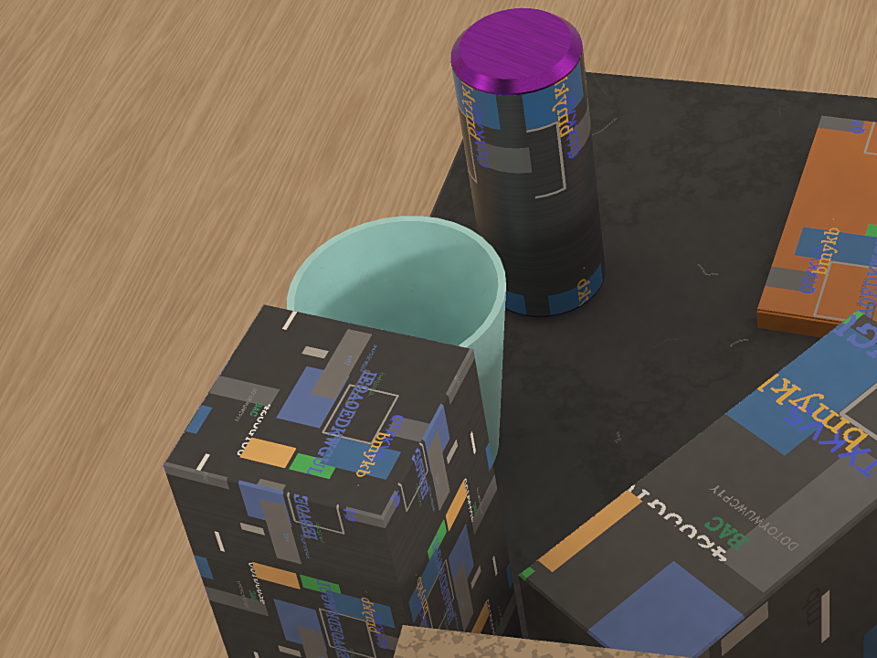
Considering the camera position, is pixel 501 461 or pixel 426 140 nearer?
pixel 501 461

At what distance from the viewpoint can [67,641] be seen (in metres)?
1.924

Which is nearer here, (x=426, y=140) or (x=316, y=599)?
(x=316, y=599)

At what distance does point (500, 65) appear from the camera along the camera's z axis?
839 millimetres

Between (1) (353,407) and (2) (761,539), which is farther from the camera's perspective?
(2) (761,539)

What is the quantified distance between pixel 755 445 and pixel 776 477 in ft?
0.053

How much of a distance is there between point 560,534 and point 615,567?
5.65 inches

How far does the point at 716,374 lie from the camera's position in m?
0.891

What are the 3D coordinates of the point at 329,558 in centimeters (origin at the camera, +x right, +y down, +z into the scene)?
(-3.3, 6.9, 63.7)

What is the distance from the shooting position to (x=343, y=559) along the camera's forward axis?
2.081 ft

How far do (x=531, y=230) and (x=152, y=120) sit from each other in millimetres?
1600

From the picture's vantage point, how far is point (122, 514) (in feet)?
6.631

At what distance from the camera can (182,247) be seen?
227.3cm

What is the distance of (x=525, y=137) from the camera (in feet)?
2.782

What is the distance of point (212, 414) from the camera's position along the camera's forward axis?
0.647 metres

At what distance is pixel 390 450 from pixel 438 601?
0.066 m

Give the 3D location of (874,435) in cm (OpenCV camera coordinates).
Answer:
(14.9, 3.6, 72.4)

